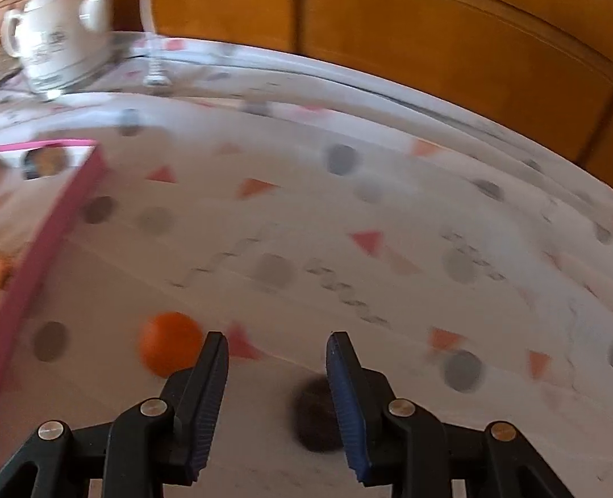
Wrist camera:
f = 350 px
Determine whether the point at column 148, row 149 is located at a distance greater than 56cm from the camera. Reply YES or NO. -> NO
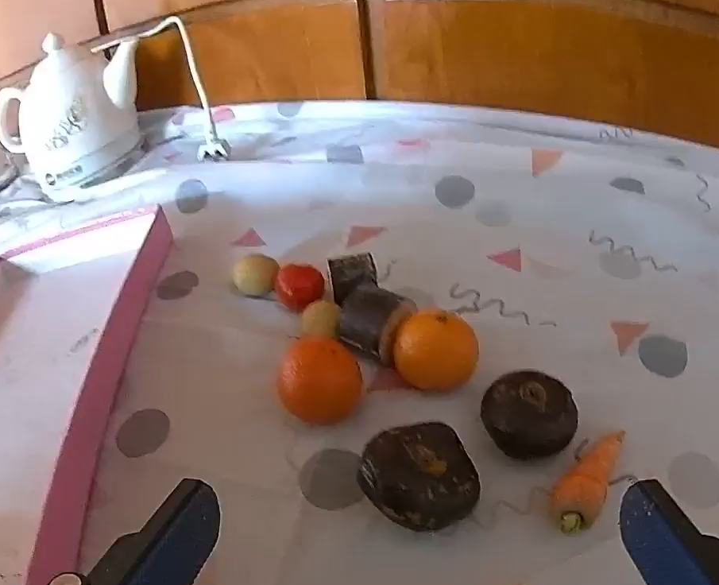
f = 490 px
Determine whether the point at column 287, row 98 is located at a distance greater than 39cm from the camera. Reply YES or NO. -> YES
